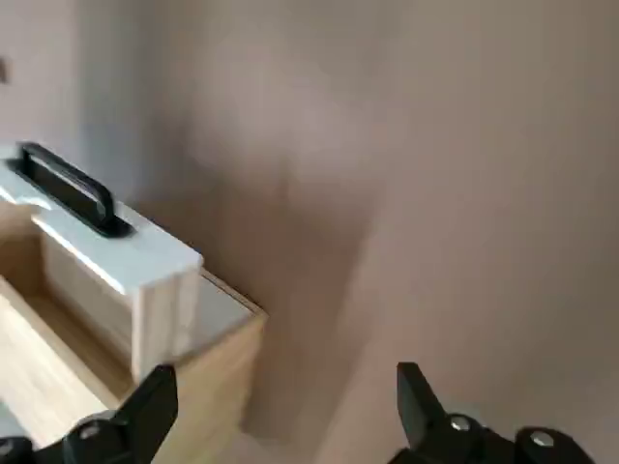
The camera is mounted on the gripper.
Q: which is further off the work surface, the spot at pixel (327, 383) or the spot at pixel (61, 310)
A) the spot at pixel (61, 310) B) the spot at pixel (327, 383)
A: A
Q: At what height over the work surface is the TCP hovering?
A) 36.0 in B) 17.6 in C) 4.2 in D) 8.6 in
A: D
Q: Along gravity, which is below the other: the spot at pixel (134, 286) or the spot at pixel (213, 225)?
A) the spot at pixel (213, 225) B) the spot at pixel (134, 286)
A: A
